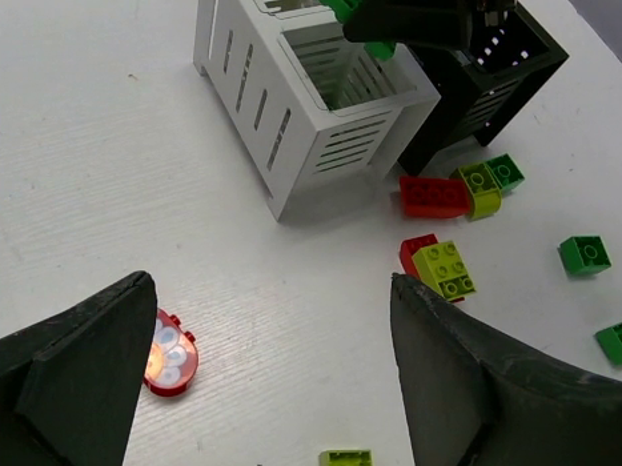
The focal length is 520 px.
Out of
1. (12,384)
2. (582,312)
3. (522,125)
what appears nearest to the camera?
(12,384)

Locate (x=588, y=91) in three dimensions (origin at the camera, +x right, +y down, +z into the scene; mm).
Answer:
(331, -170, 632)

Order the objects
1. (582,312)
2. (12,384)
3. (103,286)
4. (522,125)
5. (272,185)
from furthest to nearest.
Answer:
(522,125), (582,312), (272,185), (103,286), (12,384)

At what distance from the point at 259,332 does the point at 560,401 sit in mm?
358

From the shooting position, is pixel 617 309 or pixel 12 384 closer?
pixel 12 384

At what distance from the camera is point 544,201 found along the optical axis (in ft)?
1.759

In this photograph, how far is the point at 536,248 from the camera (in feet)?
1.664

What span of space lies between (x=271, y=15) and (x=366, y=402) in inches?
11.69

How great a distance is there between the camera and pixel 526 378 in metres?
0.076

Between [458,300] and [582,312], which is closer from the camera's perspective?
[458,300]

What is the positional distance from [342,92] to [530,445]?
0.425 metres

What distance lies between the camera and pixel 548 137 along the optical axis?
0.579 meters

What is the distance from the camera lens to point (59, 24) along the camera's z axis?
19.08 inches

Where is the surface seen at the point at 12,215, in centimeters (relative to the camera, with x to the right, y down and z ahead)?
(-23.3, -1.4, 39.6)

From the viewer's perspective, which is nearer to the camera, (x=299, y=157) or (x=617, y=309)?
(x=299, y=157)

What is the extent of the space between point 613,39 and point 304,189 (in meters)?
0.556

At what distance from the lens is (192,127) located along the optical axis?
471mm

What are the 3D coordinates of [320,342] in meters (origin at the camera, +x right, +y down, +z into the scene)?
(0.007, 0.086, 0.413)

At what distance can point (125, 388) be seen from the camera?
12.2 centimetres

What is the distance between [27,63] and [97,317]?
44.7 centimetres

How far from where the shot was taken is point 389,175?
0.502 metres

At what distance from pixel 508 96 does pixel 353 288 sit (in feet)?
0.749

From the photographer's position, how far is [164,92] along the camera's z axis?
48.0 centimetres
